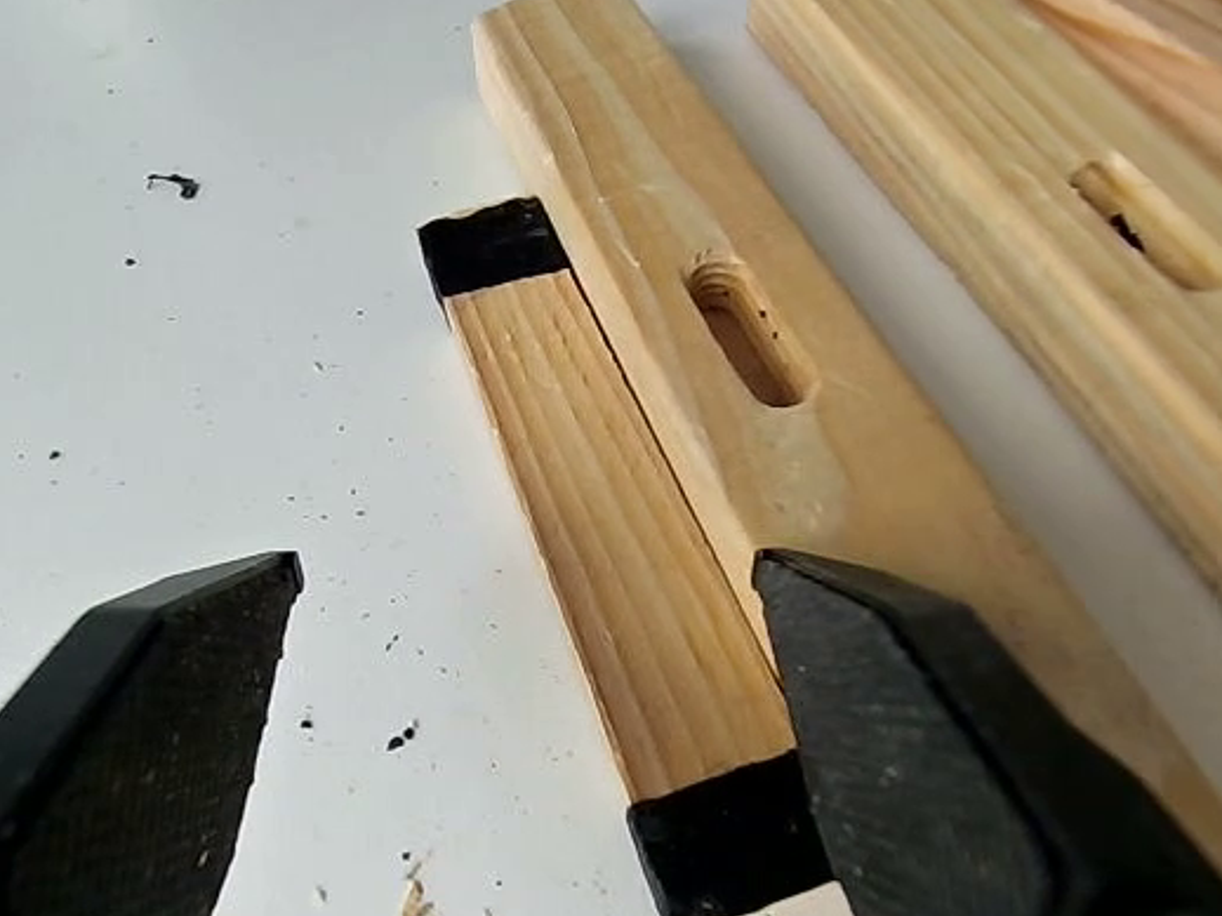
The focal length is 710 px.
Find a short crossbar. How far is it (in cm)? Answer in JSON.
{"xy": [596, 476], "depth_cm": 12.3}
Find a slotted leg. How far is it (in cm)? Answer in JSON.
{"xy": [764, 382], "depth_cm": 12.0}
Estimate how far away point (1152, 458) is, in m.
0.111
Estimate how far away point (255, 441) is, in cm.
13.8
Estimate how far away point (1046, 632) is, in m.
0.091
